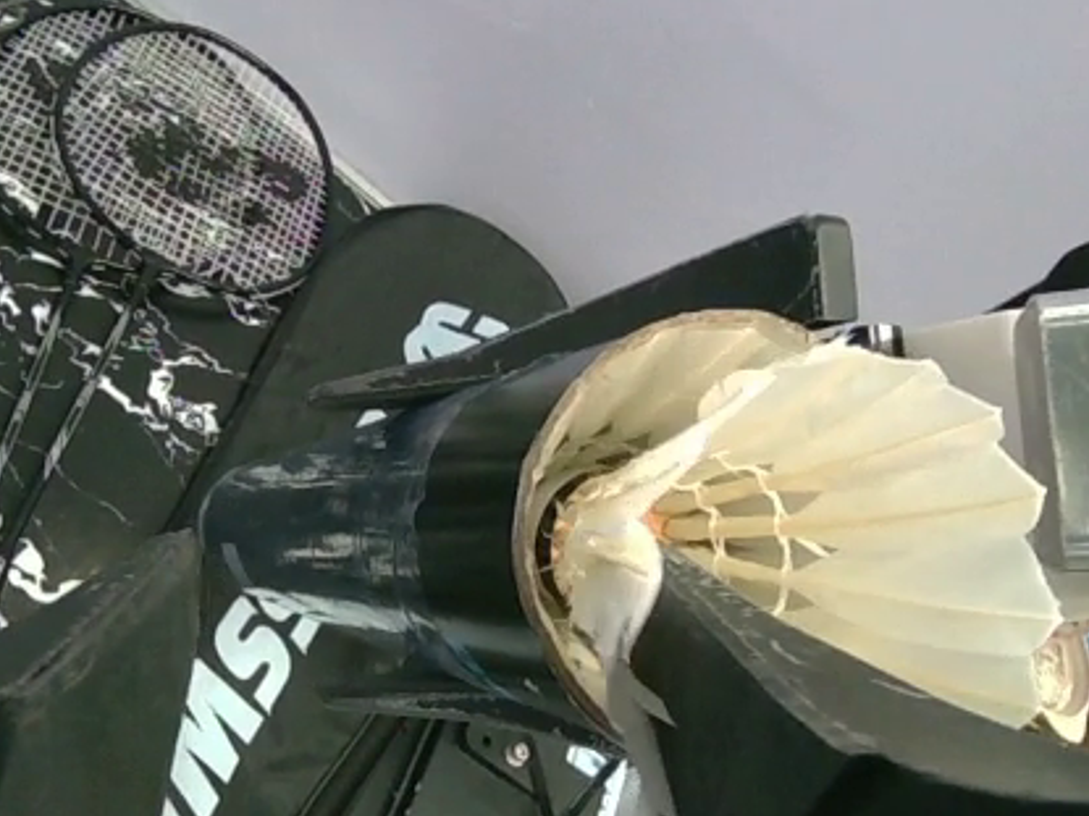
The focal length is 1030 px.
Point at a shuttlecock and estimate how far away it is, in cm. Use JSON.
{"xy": [833, 481], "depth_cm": 14.9}
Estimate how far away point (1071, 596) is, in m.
0.152
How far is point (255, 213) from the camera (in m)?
0.705
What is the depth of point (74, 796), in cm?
10.1
